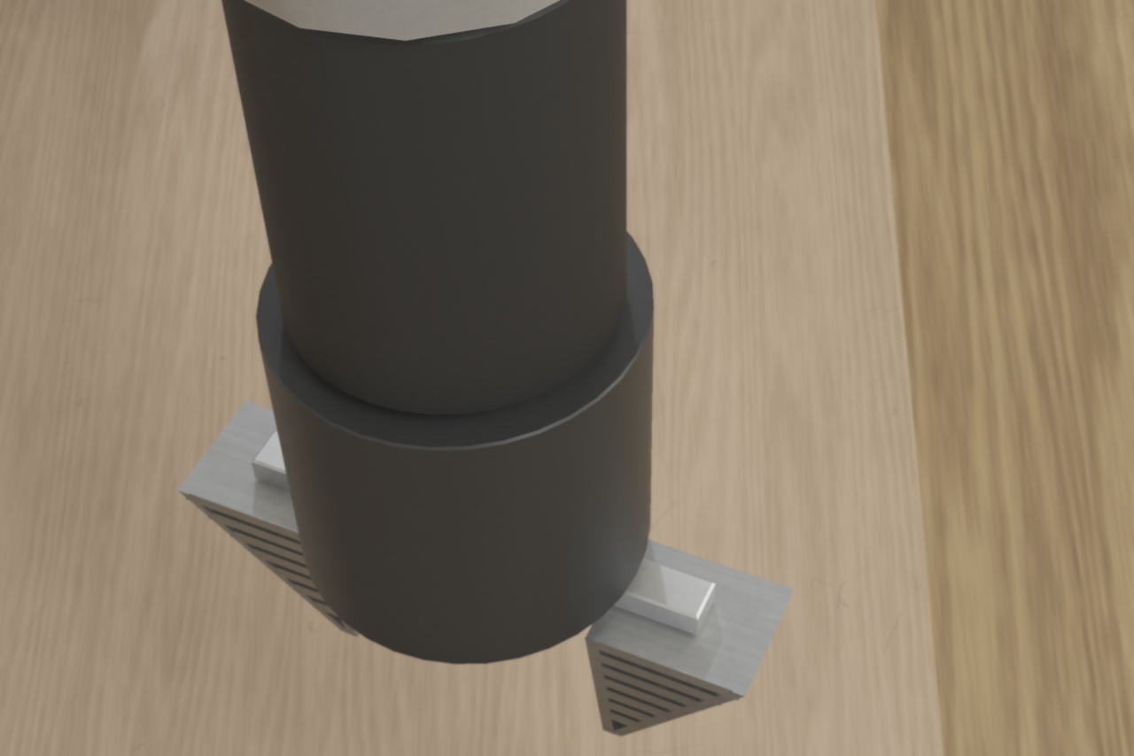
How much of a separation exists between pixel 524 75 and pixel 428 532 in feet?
0.301

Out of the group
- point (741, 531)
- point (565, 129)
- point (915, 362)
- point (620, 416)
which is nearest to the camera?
point (565, 129)

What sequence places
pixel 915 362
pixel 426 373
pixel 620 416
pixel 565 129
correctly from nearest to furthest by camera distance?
pixel 565 129, pixel 426 373, pixel 620 416, pixel 915 362

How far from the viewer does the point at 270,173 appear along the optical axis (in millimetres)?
278

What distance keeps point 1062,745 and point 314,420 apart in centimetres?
108.8

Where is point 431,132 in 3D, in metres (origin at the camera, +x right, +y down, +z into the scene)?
(-0.019, -0.034, 0.257)

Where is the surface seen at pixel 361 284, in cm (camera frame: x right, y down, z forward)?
(-3.1, -1.4, 28.1)

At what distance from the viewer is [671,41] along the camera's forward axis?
0.677m

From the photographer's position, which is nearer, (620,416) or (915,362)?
(620,416)

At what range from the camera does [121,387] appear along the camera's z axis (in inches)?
24.02

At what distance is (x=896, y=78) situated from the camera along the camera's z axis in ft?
5.062

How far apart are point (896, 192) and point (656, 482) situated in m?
0.941

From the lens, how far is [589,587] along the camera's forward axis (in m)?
0.340

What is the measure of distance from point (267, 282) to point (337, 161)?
0.066 meters

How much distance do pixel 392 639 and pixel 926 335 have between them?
44.79 inches

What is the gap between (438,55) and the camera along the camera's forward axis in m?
0.247

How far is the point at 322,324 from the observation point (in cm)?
29.4

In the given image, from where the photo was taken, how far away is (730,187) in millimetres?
650

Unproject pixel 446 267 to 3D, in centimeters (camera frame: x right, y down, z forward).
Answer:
(-1.8, -1.6, 27.6)

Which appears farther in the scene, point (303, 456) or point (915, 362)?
point (915, 362)

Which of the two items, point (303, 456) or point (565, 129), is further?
point (303, 456)

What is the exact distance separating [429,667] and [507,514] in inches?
10.53

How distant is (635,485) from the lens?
1.102 feet
